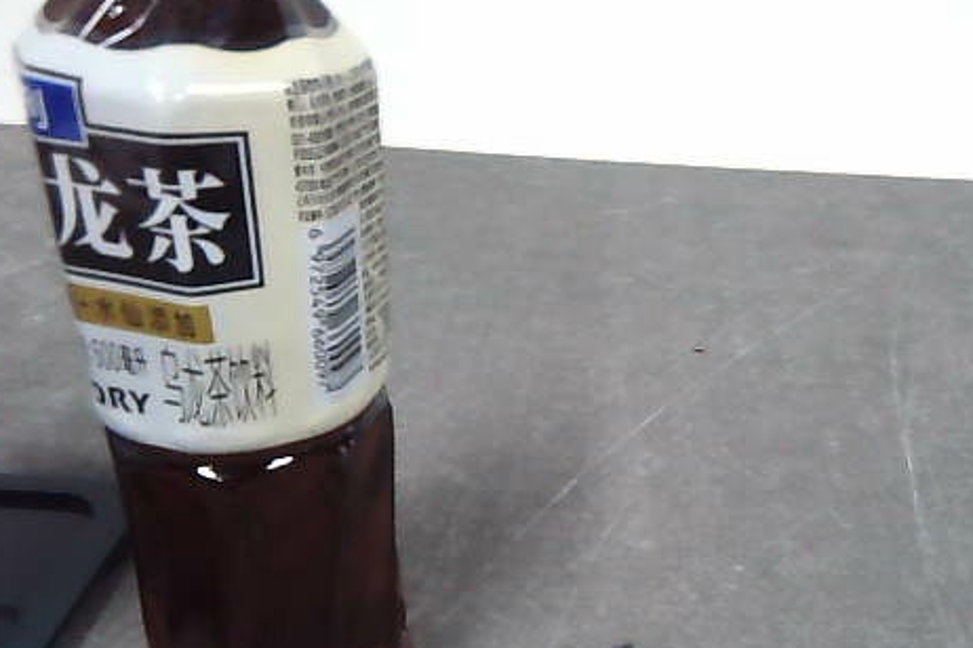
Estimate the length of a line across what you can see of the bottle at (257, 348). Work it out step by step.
True size ≈ 5.6 cm
Edges: (91, 383), (386, 321)
Size in pixels = √((386 − 91)² + (383 − 321)²) = 301 px
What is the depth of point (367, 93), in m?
0.178
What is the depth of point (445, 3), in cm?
62.9
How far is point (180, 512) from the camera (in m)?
0.185
